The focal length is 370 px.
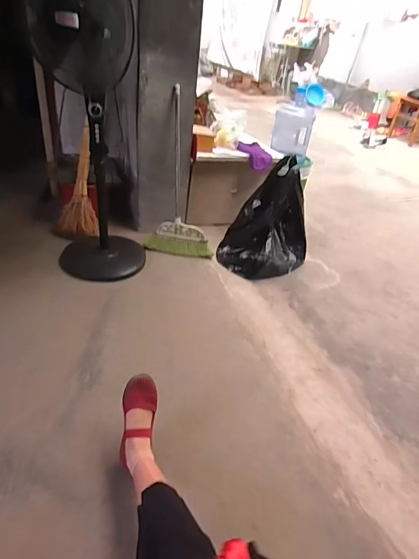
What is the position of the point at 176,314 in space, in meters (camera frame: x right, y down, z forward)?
(-0.137, 0.145, 1.537)

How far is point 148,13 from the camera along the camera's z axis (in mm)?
1471

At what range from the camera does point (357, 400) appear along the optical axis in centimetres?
129.7

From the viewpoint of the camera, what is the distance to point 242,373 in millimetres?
1317

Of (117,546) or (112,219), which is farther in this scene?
(112,219)

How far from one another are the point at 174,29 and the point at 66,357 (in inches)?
54.46

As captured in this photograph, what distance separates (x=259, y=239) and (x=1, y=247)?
1.410 metres

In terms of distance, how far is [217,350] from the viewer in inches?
55.77

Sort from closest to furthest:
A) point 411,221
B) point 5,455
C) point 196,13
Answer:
point 5,455 < point 196,13 < point 411,221

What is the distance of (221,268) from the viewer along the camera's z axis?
6.241ft

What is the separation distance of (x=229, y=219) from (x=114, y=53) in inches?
48.71

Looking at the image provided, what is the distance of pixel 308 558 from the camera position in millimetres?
869

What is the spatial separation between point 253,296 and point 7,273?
1234 millimetres

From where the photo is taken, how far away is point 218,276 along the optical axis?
1807 millimetres

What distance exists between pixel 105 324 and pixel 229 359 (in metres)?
0.514

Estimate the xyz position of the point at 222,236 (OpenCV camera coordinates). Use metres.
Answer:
(0.074, -0.254, 2.169)

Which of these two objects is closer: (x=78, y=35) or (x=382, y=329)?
(x=78, y=35)

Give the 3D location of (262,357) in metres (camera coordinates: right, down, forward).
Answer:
(0.204, 0.298, 1.414)

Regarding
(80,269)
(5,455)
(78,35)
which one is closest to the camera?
(5,455)

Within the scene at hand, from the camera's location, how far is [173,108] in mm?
1708

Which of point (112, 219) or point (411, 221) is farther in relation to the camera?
point (411, 221)

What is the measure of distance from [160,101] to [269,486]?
1573 millimetres

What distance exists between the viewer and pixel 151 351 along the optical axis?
1.271 metres
